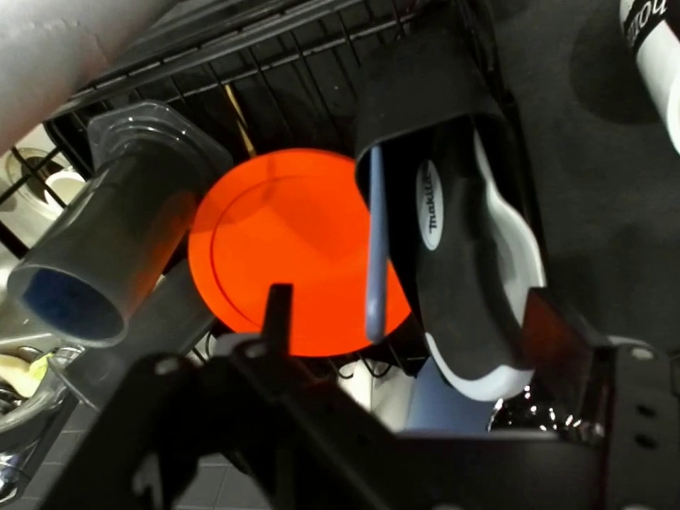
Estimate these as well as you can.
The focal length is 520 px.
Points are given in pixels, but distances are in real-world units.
distance pixel (321,403) and pixel (671,93) 186 mm
Depth comparison between pixel (281,198) and pixel (667,38): which is farther? pixel (281,198)
Camera distance of pixel (671,93)? 198 mm
From the camera's point of view, is pixel (321,403) more than 220 mm away? nope
what's the real distance pixel (202,51) to pixel (281,198) 99 mm
What's the distance from my viewpoint to pixel (303,424)? 87 mm
